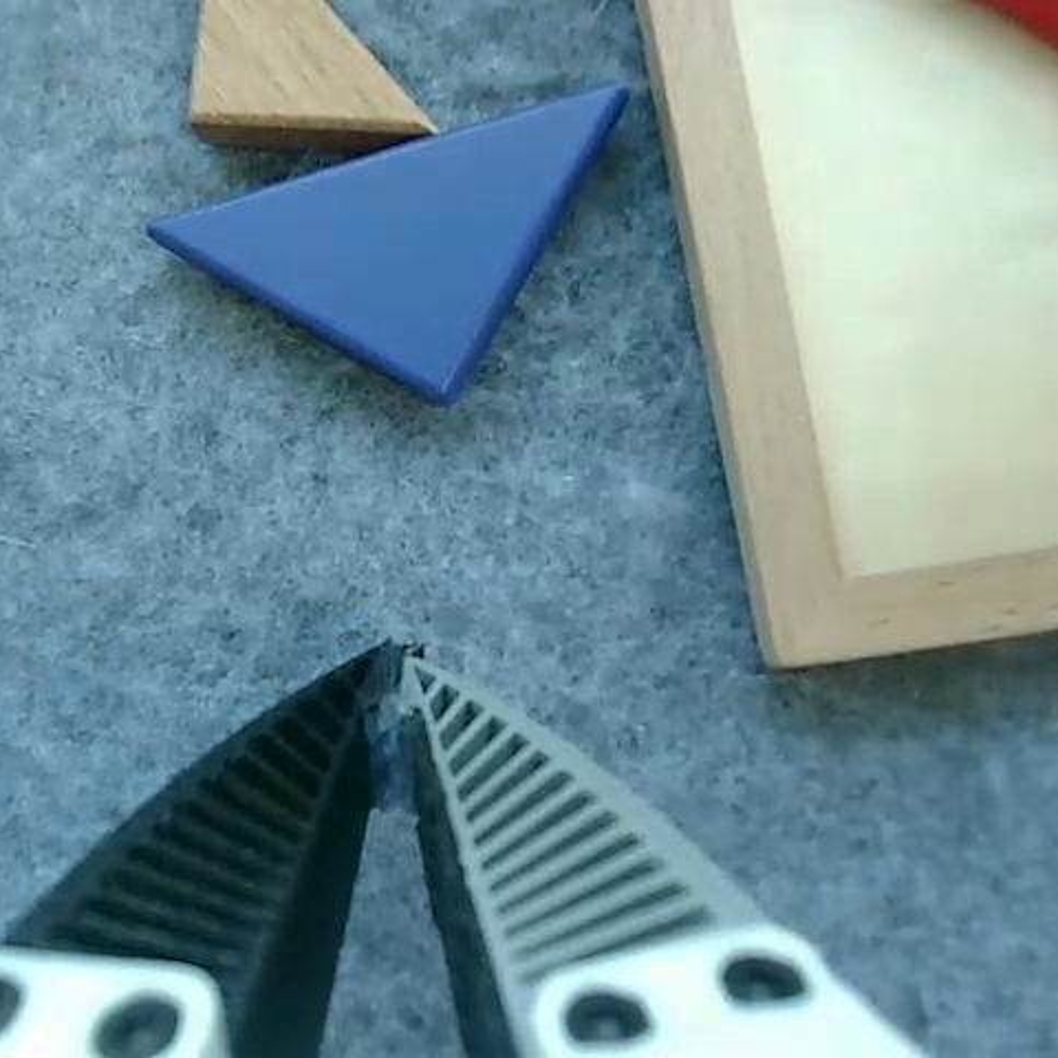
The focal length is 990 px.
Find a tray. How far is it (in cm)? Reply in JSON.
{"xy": [770, 441], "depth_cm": 12.3}
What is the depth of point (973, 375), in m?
0.12
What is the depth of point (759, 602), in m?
0.12
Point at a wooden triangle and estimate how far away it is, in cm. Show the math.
Pixel: (287, 67)
Edge pixels: (191, 71), (394, 78)
Apparent size = sqrt((394 - 191)**2 + (78 - 71)**2) = 203 px
Actual size ~ 2.7 cm
Distance from the camera = focal length * actual size / apparent size = 990 * 2.7 / 203 = 13.2 cm
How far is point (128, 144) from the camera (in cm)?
14.2
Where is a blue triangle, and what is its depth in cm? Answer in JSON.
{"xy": [406, 245], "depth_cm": 12.7}
